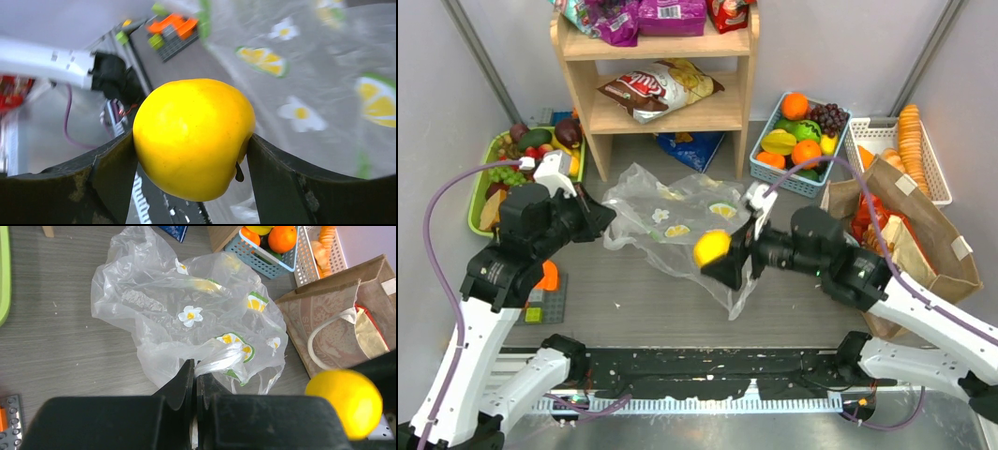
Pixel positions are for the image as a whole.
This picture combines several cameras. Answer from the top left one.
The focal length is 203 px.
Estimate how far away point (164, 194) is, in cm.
41.3
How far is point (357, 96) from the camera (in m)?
0.362
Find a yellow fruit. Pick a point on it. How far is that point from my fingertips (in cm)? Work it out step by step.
Where the fingertips would meet: at (194, 135), depth ≈ 14.9 cm
Yellow fruit: at (193, 140), depth ≈ 9.5 cm
Ahead = object depth − fingertip depth = 9.5 − 14.9 = -5.4 cm
Right of the fingertips ≈ 0.1 cm
Down from the fingertips ≈ -0.4 cm
Distance = √(ahead² + right² + down²) = √((-5.4)² + 0.1² + (-0.4)²) = 5.4 cm
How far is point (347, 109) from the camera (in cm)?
36.1
